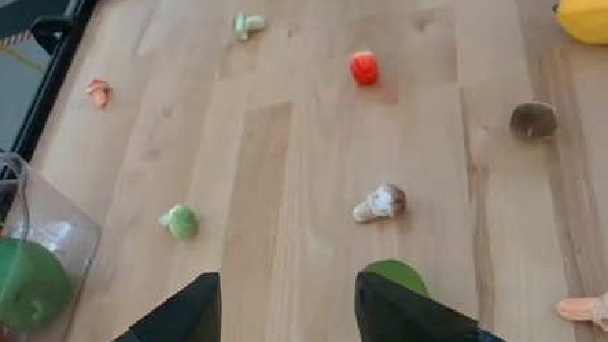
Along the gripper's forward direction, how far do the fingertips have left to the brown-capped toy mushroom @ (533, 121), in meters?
0.202 m.
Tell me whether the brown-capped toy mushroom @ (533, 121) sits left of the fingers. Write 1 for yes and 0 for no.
0
